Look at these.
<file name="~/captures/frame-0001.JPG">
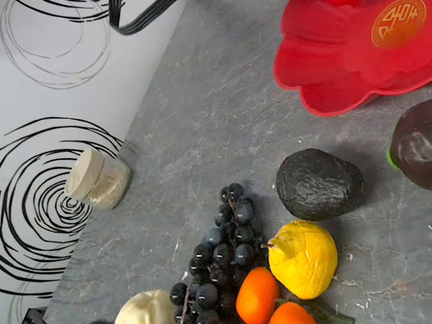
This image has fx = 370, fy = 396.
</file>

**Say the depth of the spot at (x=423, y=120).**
approximately 8.7 inches

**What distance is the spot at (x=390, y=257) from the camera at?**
approximately 10.5 inches

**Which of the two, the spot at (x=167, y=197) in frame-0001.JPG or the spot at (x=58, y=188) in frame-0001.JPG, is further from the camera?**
the spot at (x=58, y=188) in frame-0001.JPG

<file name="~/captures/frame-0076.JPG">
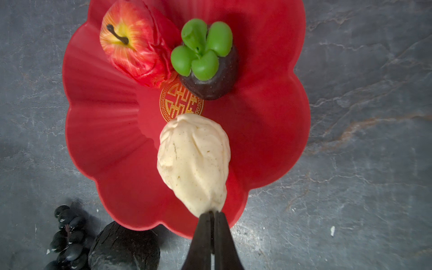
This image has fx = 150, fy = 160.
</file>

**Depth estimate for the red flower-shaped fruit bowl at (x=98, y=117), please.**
approximately 7.3 inches

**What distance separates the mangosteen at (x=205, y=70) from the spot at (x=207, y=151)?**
approximately 2.3 inches

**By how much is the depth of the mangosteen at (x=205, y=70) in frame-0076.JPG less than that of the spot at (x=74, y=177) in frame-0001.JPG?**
22.2 inches

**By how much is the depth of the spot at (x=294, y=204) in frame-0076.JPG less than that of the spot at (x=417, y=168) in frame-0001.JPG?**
2.8 inches

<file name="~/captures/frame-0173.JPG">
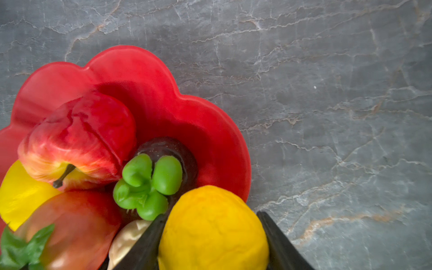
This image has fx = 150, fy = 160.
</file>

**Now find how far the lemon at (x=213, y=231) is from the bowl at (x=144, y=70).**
approximately 4.7 inches

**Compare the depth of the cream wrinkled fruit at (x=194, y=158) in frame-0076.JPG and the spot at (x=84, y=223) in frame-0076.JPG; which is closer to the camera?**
the cream wrinkled fruit at (x=194, y=158) in frame-0076.JPG

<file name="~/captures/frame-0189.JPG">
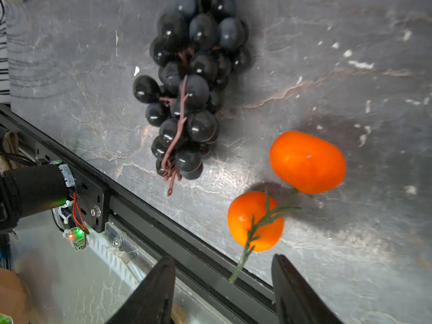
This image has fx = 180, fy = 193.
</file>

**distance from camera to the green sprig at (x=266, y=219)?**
approximately 4.7 inches

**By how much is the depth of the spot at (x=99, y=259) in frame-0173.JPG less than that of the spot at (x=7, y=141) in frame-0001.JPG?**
26.3 inches

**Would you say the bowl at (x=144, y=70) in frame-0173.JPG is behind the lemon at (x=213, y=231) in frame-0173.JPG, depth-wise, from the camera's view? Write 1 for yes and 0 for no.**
1

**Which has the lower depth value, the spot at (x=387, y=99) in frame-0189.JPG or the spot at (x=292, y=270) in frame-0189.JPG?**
the spot at (x=292, y=270) in frame-0189.JPG

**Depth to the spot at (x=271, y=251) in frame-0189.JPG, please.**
approximately 6.1 inches

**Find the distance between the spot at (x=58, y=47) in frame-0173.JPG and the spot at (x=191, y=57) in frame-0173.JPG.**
approximately 6.9 inches

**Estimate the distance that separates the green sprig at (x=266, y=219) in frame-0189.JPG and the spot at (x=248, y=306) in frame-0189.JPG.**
approximately 4.2 inches

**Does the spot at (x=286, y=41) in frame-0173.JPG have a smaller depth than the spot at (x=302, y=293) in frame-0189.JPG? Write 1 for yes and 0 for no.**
0

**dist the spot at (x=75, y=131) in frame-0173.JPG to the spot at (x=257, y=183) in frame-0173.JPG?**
approximately 5.9 inches

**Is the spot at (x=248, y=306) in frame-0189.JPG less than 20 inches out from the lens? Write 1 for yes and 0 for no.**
1

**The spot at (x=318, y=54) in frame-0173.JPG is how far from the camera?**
approximately 5.6 inches

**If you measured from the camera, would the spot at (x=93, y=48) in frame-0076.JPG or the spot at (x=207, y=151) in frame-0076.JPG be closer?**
the spot at (x=207, y=151) in frame-0076.JPG

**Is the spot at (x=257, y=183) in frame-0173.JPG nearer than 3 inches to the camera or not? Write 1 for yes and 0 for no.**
0

